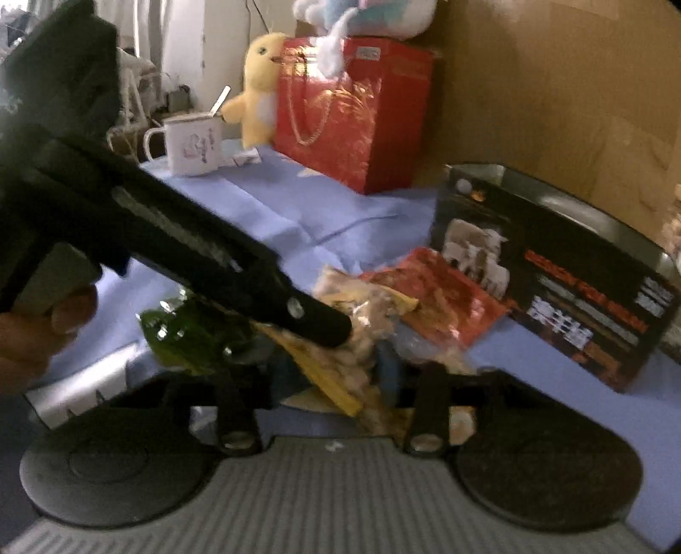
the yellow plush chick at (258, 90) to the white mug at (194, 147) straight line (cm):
16.8
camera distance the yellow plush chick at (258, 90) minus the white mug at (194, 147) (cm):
7.4
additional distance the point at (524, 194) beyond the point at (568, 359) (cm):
10.5
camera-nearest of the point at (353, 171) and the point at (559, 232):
point at (559, 232)
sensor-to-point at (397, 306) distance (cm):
18.4
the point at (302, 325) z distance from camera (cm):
11.6
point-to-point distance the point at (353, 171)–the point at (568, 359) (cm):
31.6
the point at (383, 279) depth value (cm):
22.1
